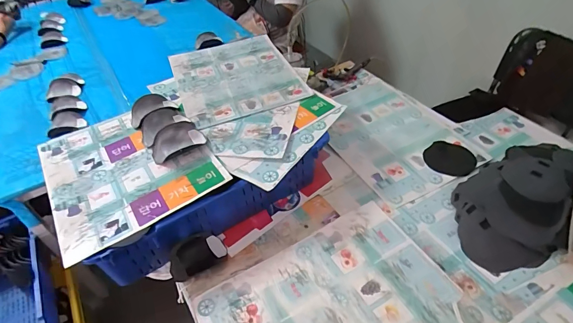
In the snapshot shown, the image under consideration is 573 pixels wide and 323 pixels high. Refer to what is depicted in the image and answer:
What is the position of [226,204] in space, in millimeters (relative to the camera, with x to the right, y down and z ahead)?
(-150, 108, 886)

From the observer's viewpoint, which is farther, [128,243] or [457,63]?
[457,63]

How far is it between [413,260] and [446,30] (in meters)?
1.34

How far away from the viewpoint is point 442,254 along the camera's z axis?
867 mm

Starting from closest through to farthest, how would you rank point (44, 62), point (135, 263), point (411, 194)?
1. point (135, 263)
2. point (411, 194)
3. point (44, 62)

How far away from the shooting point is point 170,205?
820mm

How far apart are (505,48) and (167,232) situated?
1.82 m

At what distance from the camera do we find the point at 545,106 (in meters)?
1.68

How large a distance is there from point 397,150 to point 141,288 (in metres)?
1.34

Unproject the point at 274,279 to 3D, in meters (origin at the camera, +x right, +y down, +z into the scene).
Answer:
(-0.028, 0.281, 0.837)

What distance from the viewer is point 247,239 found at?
0.94m

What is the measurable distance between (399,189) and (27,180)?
3.893 feet

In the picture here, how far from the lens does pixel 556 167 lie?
1.00 m

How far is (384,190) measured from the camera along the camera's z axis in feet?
3.35

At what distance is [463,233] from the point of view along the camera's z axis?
89.3cm

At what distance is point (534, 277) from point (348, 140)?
611 millimetres

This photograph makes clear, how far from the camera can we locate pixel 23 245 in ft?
4.11

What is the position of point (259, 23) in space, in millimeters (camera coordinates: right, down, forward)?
(-170, -868, 2227)

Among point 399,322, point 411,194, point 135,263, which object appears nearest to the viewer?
point 399,322

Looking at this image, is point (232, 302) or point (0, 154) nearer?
point (232, 302)

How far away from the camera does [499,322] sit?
74.0cm

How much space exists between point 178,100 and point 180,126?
199 millimetres
